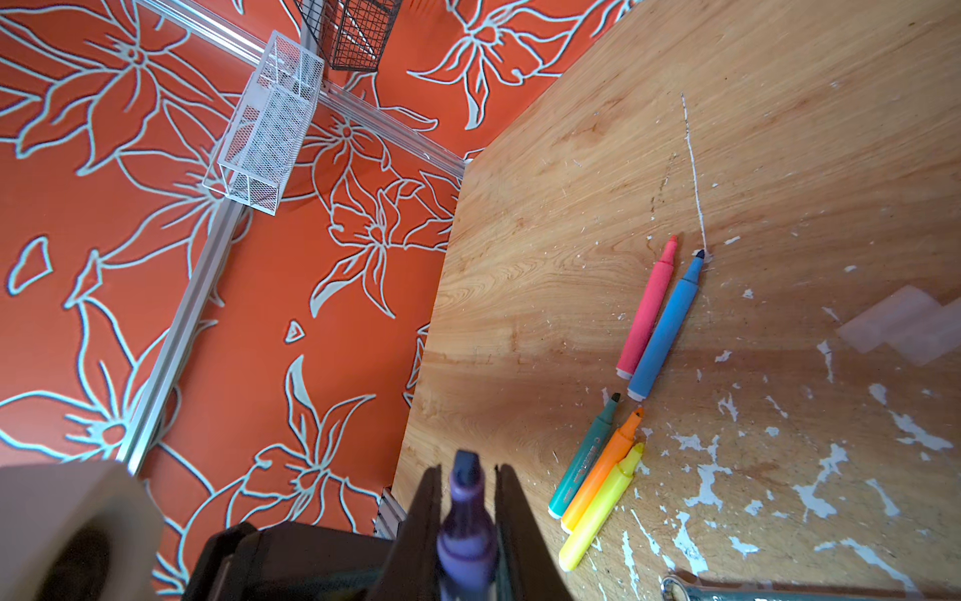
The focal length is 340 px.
Query: In a top-to-bottom list of what's in the photo, would the green marker located at (602, 426) be placed ahead of the pink pen located at (655, 291)?
Result: No.
Query: Does the purple marker located at (468, 535) fail to be nearer the camera than the yellow pen located at (592, 520)?
Result: No.
Query: Which side, right or left, should the arm veer to avoid clipping the pink pen located at (655, 291)?
Result: Left.
Query: If the purple marker located at (468, 535) were nudged slightly to the right in the image, would the gap between it and the pink pen located at (655, 291) in the photo shrink?
Result: Yes.
